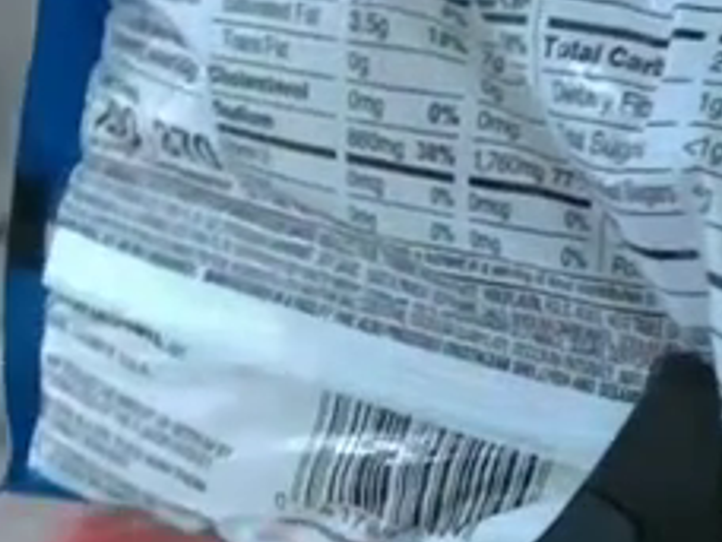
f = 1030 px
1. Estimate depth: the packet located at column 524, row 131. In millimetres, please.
Along the camera's viewing axis, the packet located at column 524, row 131 is 123 millimetres out.
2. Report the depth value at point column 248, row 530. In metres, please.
Along the camera's viewing axis, point column 248, row 530 is 0.146 metres out.
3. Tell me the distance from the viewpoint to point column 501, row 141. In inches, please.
Point column 501, row 141 is at a depth of 4.9 inches.
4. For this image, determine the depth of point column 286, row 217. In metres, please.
The estimated depth of point column 286, row 217 from the camera is 0.144 metres.
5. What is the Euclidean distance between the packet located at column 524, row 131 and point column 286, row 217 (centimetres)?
Taking depth into account, the packet located at column 524, row 131 and point column 286, row 217 are 3.7 centimetres apart.
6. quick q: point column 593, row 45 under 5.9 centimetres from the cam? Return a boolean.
False
